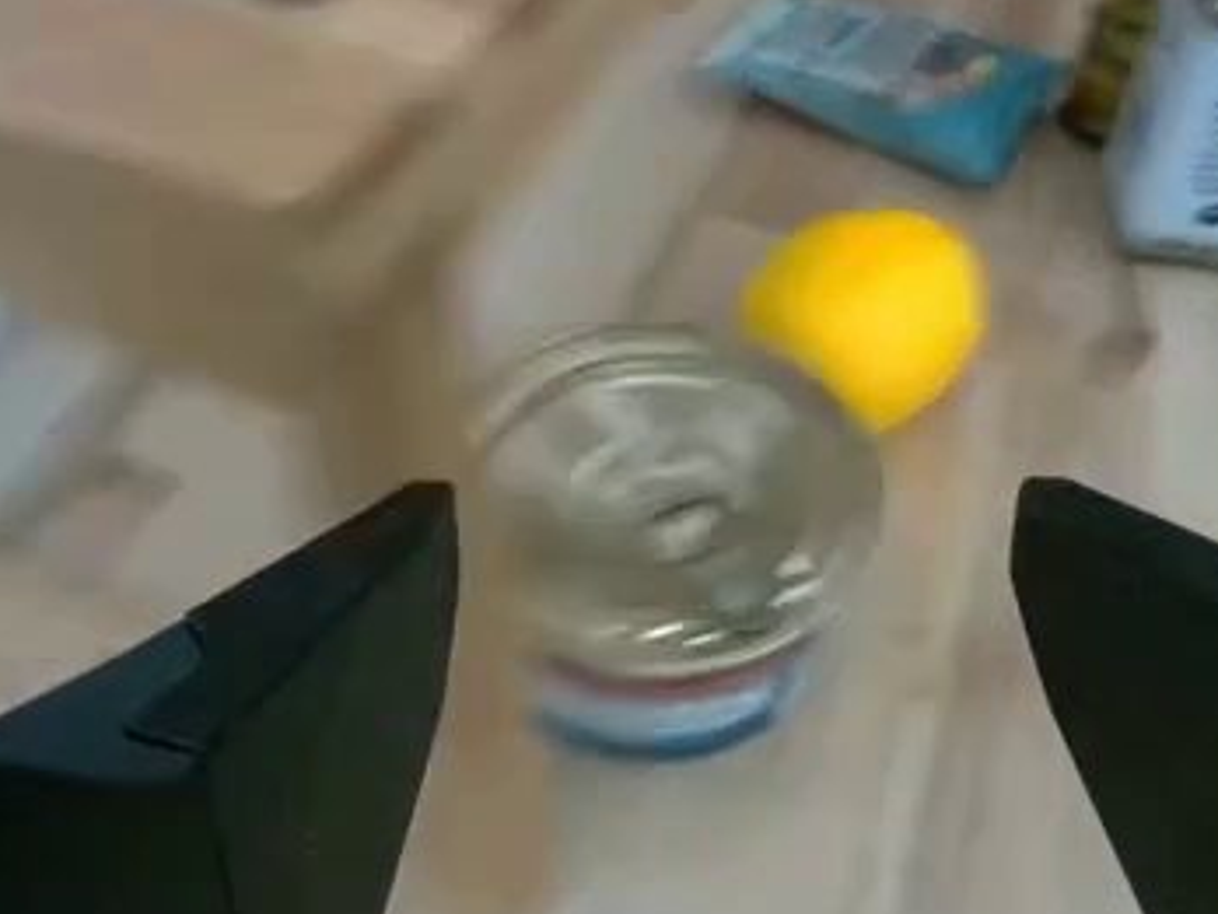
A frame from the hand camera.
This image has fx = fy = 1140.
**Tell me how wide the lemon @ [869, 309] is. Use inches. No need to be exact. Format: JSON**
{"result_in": 2}

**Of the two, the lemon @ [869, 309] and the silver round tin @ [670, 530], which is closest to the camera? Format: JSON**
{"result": "silver round tin"}

